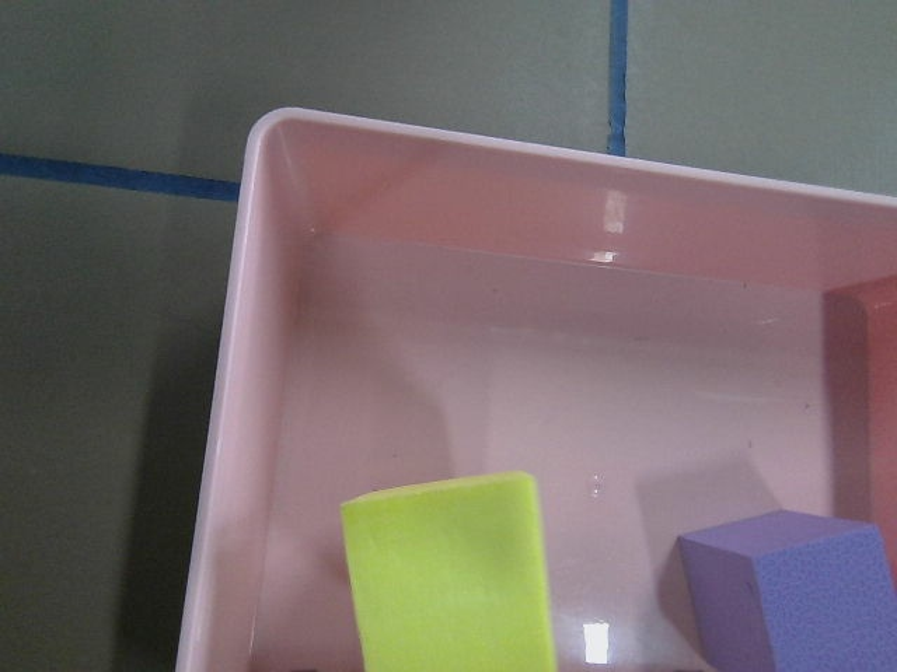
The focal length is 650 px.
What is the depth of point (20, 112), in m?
0.307
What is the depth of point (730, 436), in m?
0.334
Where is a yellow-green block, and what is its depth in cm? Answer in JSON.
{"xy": [446, 553], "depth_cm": 16.4}
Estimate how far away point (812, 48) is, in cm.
37.8
